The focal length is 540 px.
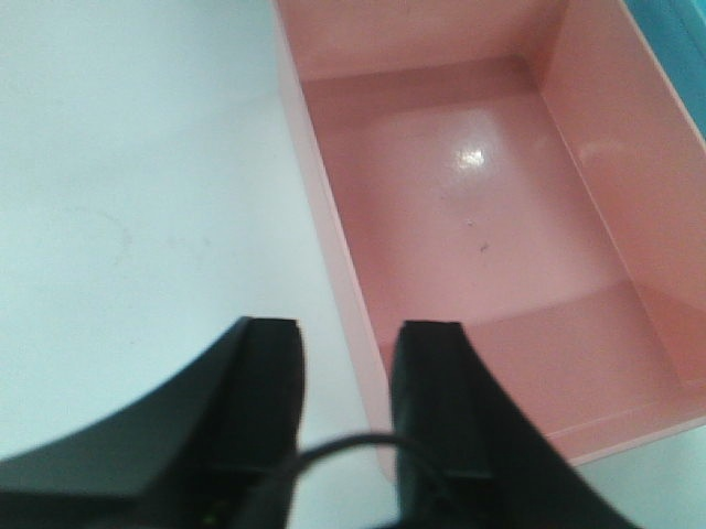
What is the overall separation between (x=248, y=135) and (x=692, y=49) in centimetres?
30.5

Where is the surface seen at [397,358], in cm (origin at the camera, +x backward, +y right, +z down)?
(-10.5, 1.1, 2.3)

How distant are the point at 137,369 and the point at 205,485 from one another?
270mm

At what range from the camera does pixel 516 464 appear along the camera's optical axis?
0.071 m

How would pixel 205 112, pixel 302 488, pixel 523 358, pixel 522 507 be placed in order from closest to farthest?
pixel 522 507 → pixel 302 488 → pixel 523 358 → pixel 205 112

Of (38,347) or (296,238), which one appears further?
(296,238)

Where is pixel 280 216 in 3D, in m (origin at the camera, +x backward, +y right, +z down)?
(-0.378, -0.042, -0.016)

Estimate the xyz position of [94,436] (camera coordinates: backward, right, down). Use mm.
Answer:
(-69, -31, 25)

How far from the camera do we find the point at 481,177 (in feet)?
1.329

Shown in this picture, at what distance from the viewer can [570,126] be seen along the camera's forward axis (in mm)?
416

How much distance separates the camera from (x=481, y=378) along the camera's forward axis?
9.3 centimetres

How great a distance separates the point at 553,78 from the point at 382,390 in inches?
11.74

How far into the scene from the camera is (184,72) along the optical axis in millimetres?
411

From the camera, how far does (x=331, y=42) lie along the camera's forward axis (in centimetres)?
38.5

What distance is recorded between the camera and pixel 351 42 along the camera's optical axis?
0.390 meters

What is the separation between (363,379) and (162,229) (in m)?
0.162

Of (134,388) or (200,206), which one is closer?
(134,388)

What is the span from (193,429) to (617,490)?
341 mm

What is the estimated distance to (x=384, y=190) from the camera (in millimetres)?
391

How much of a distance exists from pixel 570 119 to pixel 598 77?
0.138 ft

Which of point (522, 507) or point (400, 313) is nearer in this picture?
point (522, 507)

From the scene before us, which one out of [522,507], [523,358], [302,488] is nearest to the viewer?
[522,507]

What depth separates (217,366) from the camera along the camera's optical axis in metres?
0.090
